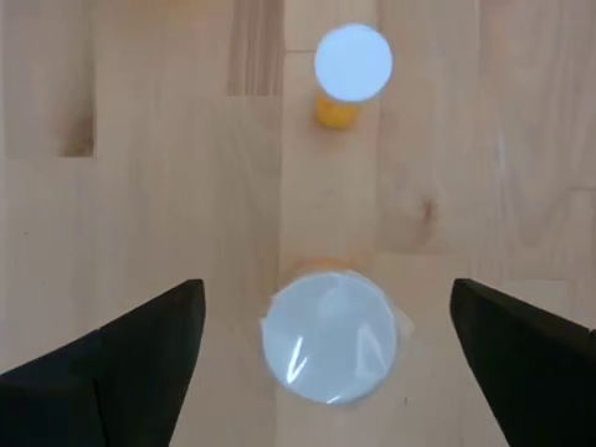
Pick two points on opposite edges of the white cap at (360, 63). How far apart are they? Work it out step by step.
Physical size ≈ 2.6 cm
Edges: (314, 63), (391, 63)
Size in the image = 391 - 314 = 77 px
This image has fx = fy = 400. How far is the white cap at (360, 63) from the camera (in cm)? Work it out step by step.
Distance from the camera = focal length * physical size / size in the image = 400 * 2.6 / 77 = 13.5 cm
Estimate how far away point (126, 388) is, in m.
0.067
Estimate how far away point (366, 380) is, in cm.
13.0
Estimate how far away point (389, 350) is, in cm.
13.3
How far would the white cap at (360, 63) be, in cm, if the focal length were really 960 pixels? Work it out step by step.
Distance from the camera = focal length * physical size / size in the image = 960 * 2.6 / 77 = 32.4 cm
